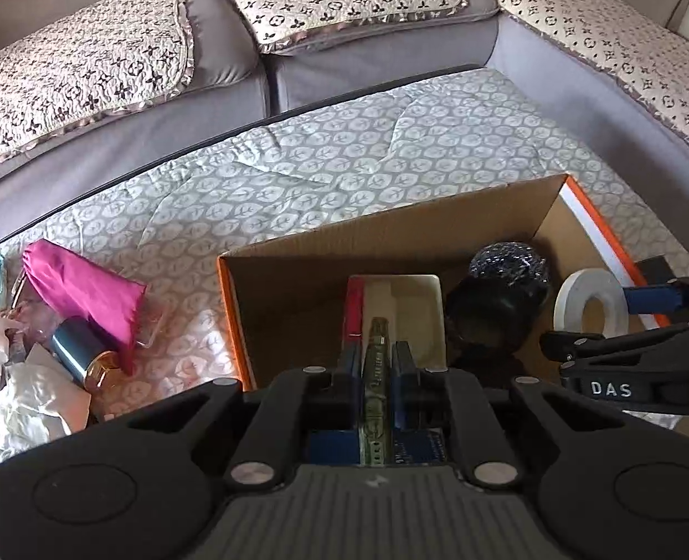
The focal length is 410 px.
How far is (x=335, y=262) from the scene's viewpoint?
300 millimetres

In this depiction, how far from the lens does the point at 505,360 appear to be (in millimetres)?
310

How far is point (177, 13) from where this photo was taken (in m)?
0.744

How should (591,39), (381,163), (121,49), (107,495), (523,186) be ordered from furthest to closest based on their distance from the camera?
(591,39), (121,49), (381,163), (523,186), (107,495)

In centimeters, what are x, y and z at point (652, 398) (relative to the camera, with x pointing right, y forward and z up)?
(11.3, 11.8, -4.6)

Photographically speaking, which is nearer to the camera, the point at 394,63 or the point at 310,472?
the point at 310,472

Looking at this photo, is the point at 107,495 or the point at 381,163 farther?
the point at 381,163

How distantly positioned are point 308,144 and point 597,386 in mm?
395

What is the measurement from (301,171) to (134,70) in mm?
509

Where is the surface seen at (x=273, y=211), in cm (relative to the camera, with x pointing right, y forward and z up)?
(-7.1, 40.7, 6.8)

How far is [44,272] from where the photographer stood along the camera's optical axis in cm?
30.8

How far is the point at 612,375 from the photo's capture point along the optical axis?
0.133 m

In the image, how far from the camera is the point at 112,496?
0.051m

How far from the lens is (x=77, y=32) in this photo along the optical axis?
76.2 cm

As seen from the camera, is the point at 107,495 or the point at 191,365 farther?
the point at 191,365

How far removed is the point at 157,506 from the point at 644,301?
257 mm

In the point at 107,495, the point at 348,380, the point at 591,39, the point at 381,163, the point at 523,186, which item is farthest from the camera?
the point at 591,39

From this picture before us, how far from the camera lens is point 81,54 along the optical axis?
0.685 meters

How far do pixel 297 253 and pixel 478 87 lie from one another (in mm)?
417

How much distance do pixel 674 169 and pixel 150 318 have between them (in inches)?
42.22

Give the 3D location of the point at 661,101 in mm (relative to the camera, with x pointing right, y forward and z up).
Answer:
(721, 679, 402)

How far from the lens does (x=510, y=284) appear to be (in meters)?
0.317

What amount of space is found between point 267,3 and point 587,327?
0.929 m
